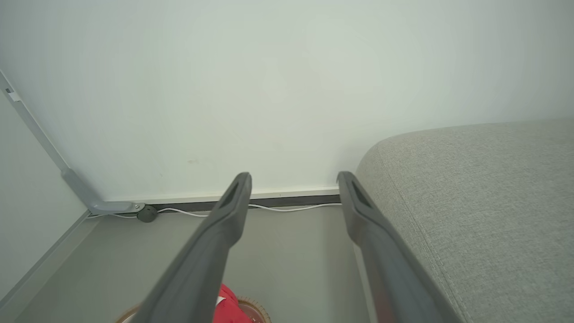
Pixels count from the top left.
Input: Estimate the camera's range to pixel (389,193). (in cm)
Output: 30.4
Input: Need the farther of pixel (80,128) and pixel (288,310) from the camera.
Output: pixel (80,128)
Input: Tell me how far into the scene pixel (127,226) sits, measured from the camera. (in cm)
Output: 70.7
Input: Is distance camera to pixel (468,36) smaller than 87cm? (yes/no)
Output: Yes.
